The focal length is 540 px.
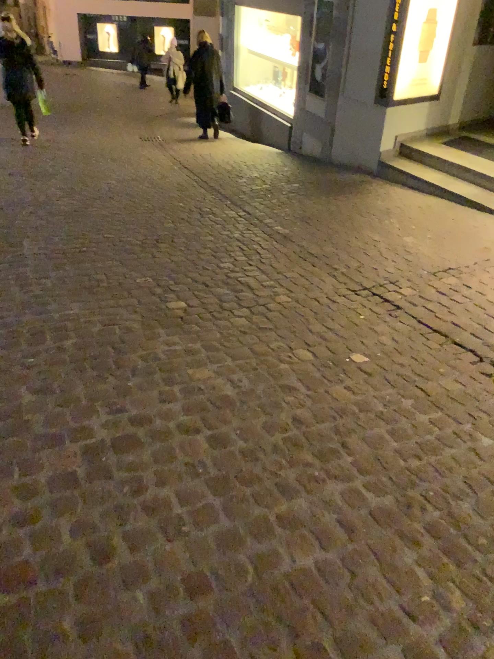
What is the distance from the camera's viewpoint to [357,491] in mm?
1766

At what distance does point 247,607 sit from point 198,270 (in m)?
2.38

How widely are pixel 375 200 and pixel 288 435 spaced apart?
345cm

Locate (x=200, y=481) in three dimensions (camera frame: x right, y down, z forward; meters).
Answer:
(-0.15, 0.51, 1.76)

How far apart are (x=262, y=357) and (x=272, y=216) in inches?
91.0

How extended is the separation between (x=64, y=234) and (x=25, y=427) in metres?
2.28

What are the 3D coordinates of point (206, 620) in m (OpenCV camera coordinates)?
(-0.10, 0.73, 1.33)

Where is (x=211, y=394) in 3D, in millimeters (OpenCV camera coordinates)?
(-143, 291, 2221)

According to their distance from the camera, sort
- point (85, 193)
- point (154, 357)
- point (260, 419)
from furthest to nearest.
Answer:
1. point (85, 193)
2. point (154, 357)
3. point (260, 419)

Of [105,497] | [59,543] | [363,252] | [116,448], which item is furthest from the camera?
[363,252]

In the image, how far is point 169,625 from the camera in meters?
1.31

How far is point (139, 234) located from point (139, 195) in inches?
38.5

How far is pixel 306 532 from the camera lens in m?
1.60

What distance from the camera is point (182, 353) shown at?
251 centimetres

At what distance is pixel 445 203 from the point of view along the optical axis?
4895 mm

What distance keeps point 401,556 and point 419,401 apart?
2.77 ft

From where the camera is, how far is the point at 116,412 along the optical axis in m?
2.06

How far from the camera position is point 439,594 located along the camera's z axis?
4.75ft

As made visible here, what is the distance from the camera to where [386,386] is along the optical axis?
7.75ft

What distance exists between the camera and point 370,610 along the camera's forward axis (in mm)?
1392

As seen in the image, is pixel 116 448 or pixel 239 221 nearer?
pixel 116 448

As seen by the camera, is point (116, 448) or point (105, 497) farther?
point (116, 448)

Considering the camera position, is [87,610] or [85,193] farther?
[85,193]
